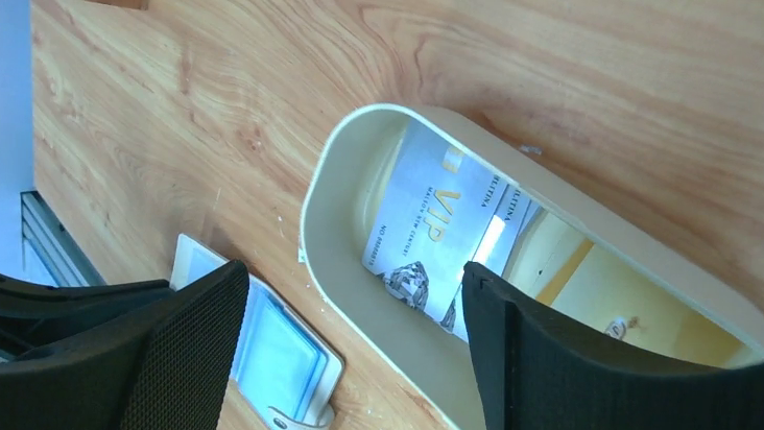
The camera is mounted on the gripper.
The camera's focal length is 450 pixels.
1. With 12 o'clock as straight ahead, which is closer to the direction of the yellow-orange card @ column 654, row 314 for a viewer at the camera looking where it looks: 3 o'clock or 9 o'clock?
Options: 3 o'clock | 9 o'clock
3 o'clock
2. Which of the whitish card @ column 436, row 224 or the yellow-orange card @ column 654, row 314 would come nearer the other if slid rightward in the camera's view?
Options: the whitish card | the yellow-orange card
the whitish card
